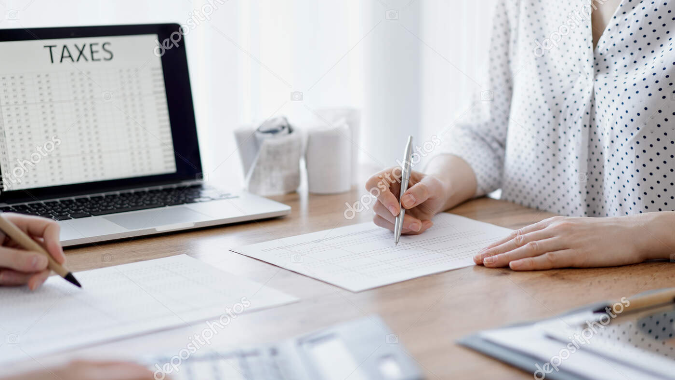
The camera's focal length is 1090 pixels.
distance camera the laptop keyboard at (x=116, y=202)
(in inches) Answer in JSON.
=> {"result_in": 52.9}
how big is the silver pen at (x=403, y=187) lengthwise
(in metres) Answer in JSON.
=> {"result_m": 0.126}
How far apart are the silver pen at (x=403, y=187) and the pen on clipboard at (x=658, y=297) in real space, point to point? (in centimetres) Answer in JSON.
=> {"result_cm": 34.4}
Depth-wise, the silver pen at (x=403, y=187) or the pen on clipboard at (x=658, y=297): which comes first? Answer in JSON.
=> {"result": "pen on clipboard"}
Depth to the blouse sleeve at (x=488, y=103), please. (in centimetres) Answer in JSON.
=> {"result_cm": 151.2}
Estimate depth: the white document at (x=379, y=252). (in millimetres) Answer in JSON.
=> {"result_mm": 1186}
